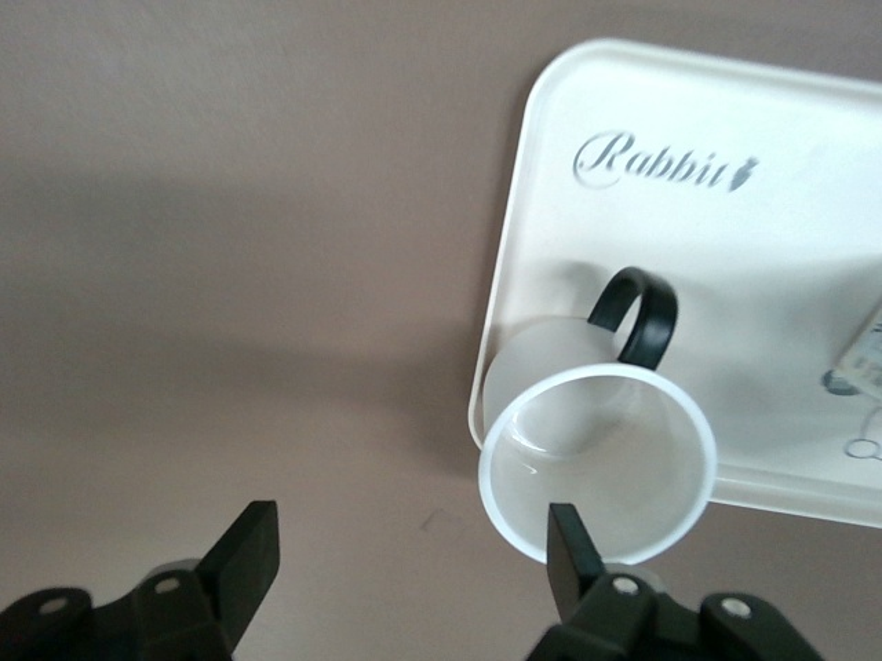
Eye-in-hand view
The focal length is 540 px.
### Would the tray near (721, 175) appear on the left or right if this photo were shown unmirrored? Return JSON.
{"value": "right"}

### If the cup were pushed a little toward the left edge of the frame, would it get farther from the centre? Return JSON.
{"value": "no"}

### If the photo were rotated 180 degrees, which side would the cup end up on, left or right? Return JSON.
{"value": "left"}

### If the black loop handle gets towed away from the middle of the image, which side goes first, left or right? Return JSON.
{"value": "right"}

